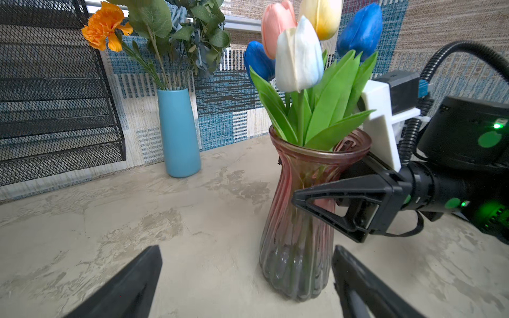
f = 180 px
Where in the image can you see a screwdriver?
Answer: no screwdriver in this image
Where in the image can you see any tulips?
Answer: (299, 54)
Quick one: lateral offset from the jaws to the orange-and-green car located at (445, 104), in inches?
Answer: not visible
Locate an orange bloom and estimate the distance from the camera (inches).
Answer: (104, 26), 11.2 inches
